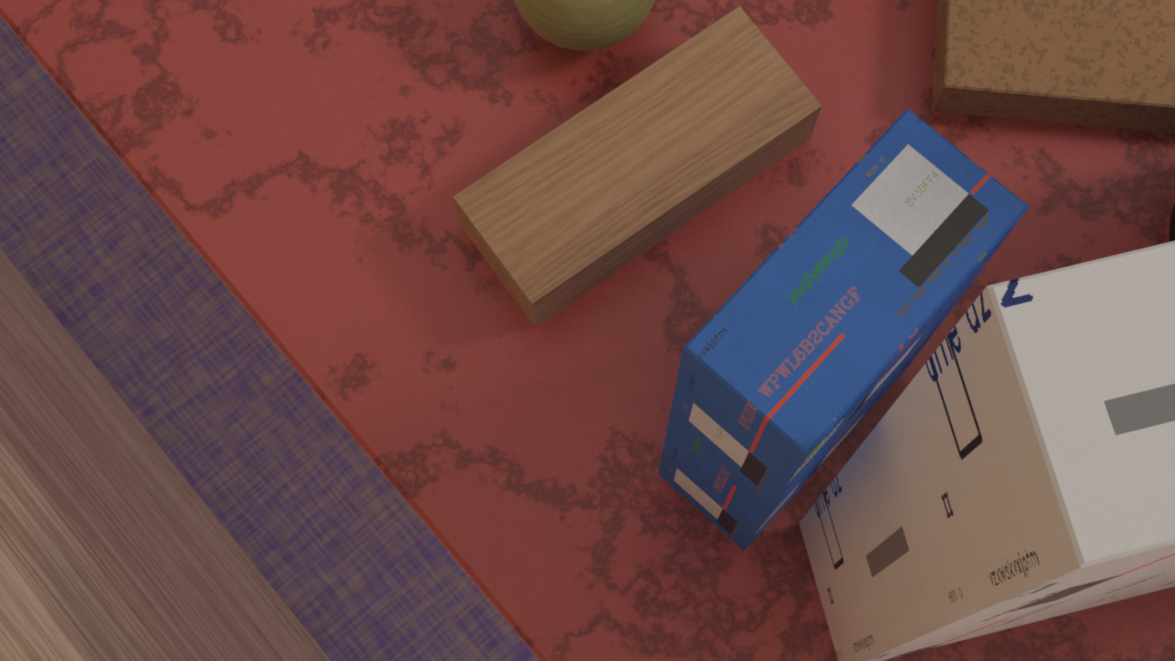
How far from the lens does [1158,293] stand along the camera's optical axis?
290 millimetres

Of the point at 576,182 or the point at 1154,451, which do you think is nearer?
the point at 1154,451

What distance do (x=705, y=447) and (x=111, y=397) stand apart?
2.886 feet

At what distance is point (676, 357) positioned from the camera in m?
0.58

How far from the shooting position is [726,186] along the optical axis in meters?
0.59

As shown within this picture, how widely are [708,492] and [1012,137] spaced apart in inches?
7.72

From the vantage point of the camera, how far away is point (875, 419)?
22.71 inches

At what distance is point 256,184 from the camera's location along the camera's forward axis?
604 mm

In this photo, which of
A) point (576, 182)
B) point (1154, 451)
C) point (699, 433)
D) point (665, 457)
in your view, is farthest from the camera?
point (576, 182)

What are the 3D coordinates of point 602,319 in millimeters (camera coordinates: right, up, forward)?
(6, 4, 588)

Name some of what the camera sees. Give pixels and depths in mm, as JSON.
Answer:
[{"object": "block", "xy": [637, 165], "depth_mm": 572}]

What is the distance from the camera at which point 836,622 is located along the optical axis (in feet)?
1.76

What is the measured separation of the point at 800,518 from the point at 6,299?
2.381ft

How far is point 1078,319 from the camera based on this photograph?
0.29 m

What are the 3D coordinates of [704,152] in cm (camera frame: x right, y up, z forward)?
(4.3, 6.5, 57.3)

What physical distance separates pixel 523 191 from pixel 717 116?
0.252ft

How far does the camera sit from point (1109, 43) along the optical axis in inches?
23.29

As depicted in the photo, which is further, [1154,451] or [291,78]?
[291,78]
